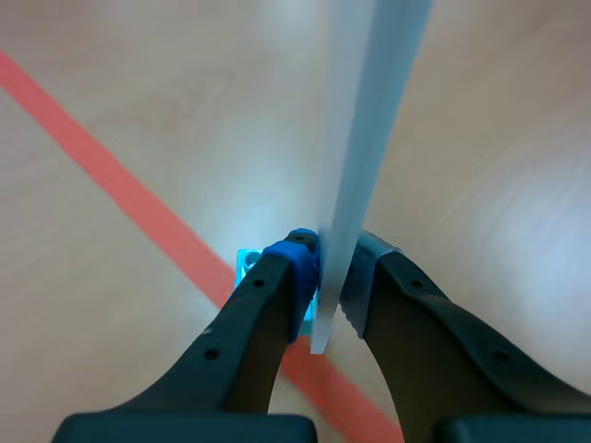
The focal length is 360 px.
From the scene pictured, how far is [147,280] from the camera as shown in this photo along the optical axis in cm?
19.8

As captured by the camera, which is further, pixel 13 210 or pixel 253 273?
pixel 13 210

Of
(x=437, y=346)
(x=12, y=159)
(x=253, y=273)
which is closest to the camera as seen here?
(x=437, y=346)

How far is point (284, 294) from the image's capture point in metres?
0.104

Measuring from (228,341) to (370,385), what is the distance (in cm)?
12.0

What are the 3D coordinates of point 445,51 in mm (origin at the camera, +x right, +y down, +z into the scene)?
(133, -160, 325)

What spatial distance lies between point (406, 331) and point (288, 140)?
0.191 m

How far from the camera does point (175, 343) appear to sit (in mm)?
180

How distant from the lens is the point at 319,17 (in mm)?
349

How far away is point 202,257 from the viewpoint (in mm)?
206

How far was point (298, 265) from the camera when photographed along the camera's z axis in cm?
11.1

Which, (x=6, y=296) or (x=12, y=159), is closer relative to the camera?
(x=6, y=296)

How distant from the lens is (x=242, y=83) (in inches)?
11.48

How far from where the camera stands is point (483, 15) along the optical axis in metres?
0.362

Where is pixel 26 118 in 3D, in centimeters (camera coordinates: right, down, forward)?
(-20.0, -8.1, 26.4)

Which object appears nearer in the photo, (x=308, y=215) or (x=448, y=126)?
(x=308, y=215)

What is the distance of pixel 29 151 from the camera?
0.246 meters

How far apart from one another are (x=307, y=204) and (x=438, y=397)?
0.525 ft

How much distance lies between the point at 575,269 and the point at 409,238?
0.096 meters

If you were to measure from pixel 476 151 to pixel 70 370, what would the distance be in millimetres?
279

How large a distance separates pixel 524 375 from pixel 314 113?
241 mm

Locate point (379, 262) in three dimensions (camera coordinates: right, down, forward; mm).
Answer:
(23, 10, 105)

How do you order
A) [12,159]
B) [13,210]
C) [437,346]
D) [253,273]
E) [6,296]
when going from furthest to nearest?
[12,159]
[13,210]
[6,296]
[253,273]
[437,346]
